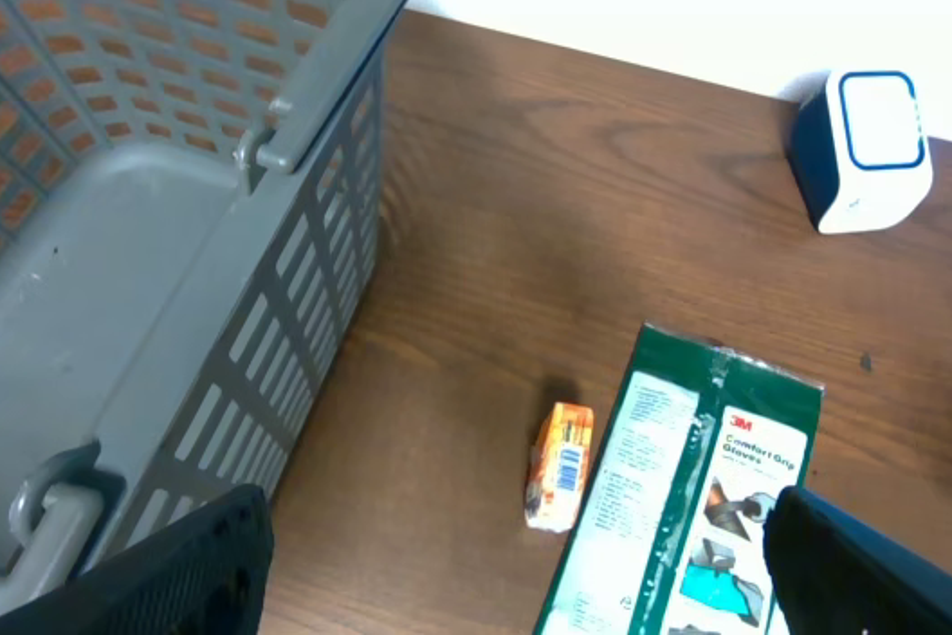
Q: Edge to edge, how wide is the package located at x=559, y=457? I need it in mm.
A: 34mm
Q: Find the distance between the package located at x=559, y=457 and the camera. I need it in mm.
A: 364mm
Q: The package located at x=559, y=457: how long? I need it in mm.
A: 77mm
